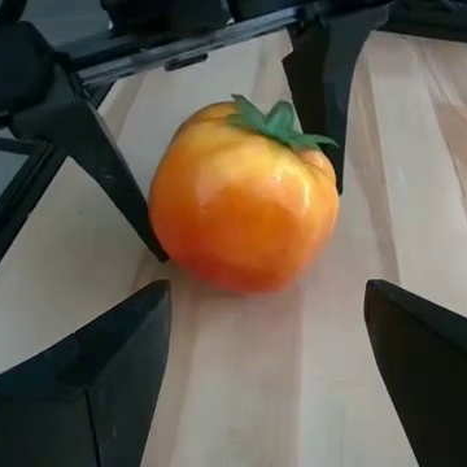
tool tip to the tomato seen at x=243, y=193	56 millimeters
